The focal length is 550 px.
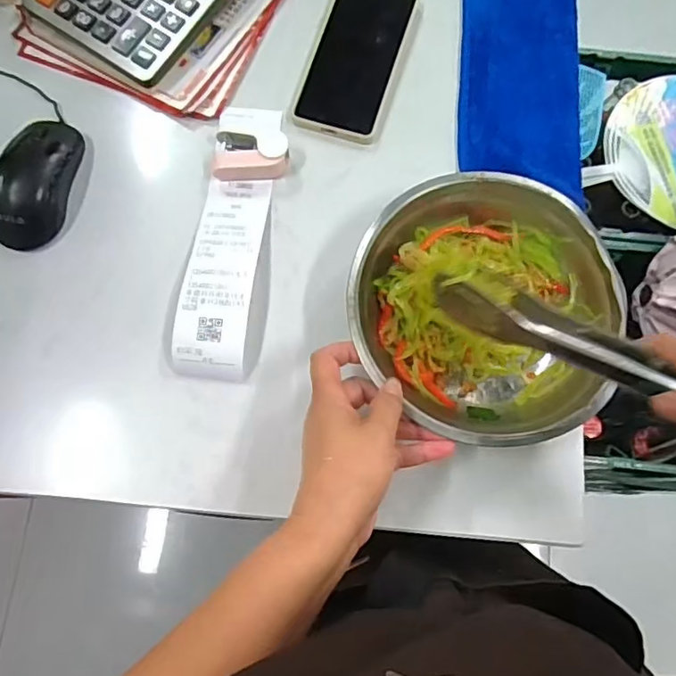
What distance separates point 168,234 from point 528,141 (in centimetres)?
32.8

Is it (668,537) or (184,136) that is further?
(668,537)

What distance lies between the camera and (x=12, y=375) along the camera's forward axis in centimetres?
43.9

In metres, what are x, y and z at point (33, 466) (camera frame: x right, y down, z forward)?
(-0.235, 0.099, 0.428)

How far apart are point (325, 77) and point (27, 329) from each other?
335 millimetres

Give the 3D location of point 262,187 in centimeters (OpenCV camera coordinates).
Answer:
(-6.6, -13.1, 48.2)

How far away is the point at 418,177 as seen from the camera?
0.490 meters

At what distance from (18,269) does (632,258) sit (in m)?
0.673

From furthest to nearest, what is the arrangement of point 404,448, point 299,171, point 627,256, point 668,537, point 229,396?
point 668,537
point 627,256
point 299,171
point 229,396
point 404,448

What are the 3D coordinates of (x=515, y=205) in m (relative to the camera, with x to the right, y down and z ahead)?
(0.140, -0.104, 0.436)

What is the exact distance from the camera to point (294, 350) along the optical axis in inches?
17.77

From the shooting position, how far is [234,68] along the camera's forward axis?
51.4cm

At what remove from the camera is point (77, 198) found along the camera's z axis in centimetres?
47.2

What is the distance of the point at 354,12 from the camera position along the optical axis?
1.693ft

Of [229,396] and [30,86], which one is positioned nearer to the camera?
[229,396]

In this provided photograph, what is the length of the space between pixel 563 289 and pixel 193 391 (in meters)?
0.307

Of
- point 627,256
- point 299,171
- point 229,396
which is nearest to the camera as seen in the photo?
point 229,396

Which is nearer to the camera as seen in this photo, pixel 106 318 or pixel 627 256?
pixel 106 318

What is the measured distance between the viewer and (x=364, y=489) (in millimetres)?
316

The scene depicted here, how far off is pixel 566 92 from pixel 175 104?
356 mm

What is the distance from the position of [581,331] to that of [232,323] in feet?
0.817

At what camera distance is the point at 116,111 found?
49.7cm

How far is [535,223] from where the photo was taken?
43.7cm
